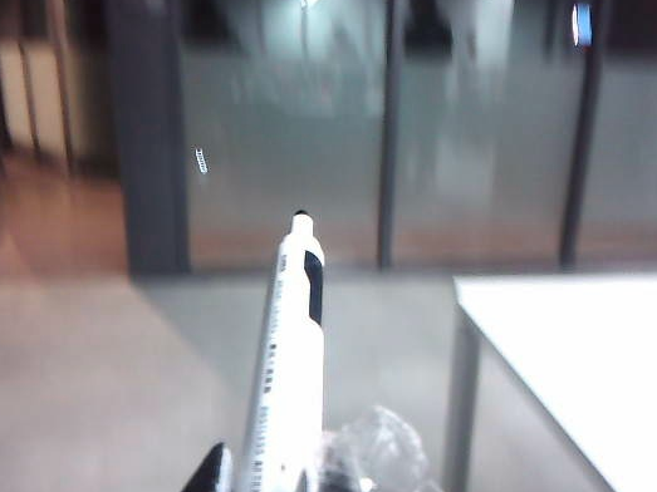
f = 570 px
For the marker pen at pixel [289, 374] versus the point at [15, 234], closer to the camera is the marker pen at pixel [289, 374].
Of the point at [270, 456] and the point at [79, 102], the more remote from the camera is the point at [79, 102].
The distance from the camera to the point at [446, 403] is 2.00 m.
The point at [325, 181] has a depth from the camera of 2.88 m.
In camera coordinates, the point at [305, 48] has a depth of 2.66 m.
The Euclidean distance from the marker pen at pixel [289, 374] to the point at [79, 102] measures 2.78 m.
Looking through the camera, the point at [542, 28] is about 2.82 m away.
